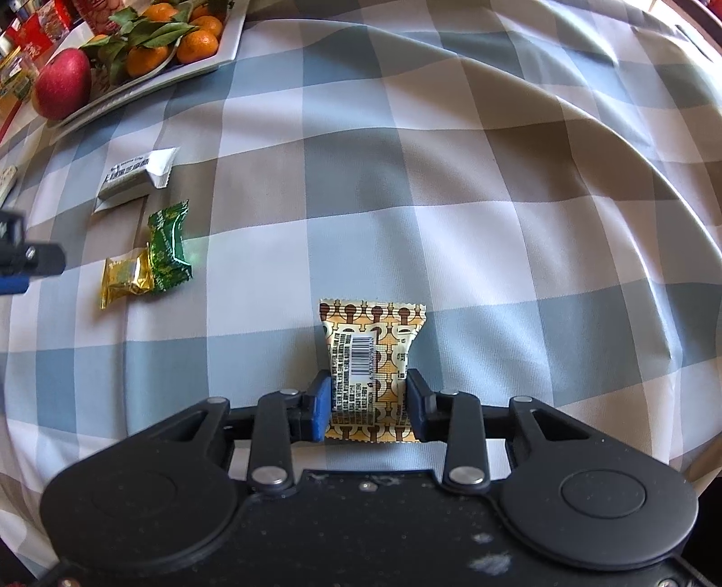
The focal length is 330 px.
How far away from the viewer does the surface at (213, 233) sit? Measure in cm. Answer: 19.0
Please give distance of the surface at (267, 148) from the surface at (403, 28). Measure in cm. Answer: 17.1
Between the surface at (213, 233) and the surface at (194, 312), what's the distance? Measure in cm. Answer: 5.0
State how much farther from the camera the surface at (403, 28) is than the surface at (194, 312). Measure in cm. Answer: 5.1
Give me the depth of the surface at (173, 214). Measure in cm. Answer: 18.0
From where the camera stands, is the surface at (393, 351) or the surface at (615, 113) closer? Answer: surface at (393, 351)
